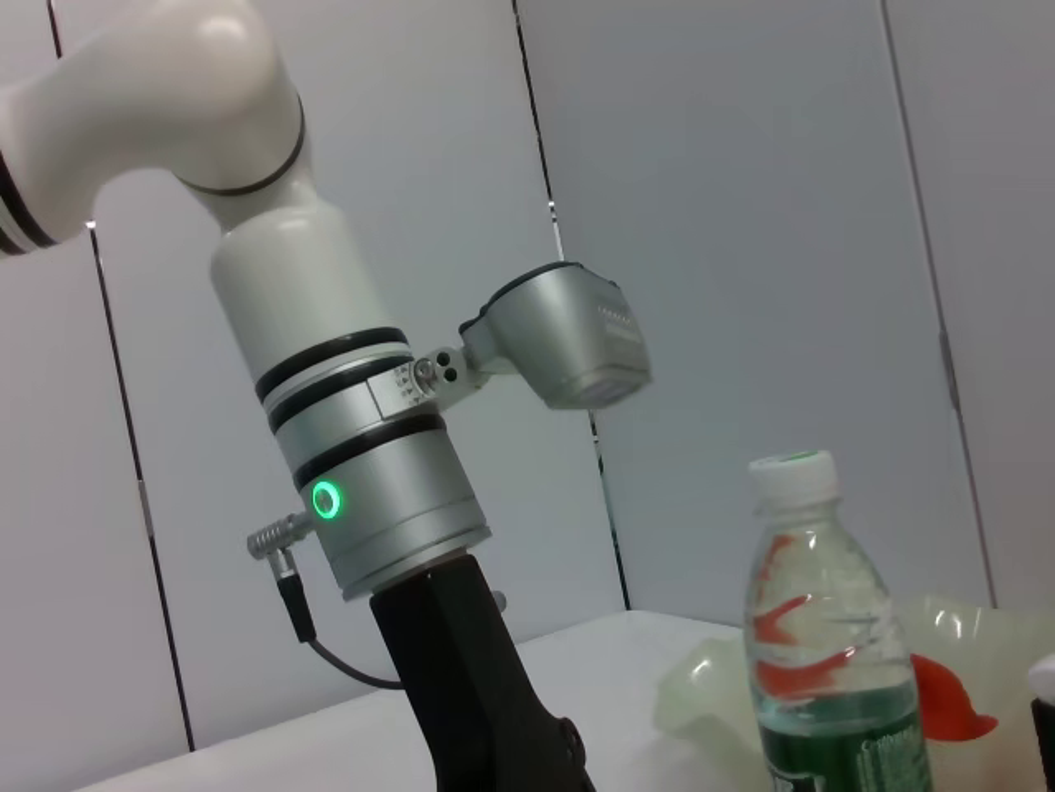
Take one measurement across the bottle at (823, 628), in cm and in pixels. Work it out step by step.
Real size ~ 5.5 cm
Edges: (745, 641), (897, 617)
Apparent size = sqrt((897 - 745)**2 + (641 - 617)**2) = 154 px
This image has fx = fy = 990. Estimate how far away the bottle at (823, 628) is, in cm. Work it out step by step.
Distance = focal length * real size / apparent size = 990 * 5.5 / 154 = 35.4 cm
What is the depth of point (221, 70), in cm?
35.1
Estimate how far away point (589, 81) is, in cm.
87.1
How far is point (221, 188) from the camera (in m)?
0.388
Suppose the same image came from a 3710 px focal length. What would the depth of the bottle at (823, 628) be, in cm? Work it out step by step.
Distance = focal length * real size / apparent size = 3710 * 5.5 / 154 = 132.5 cm
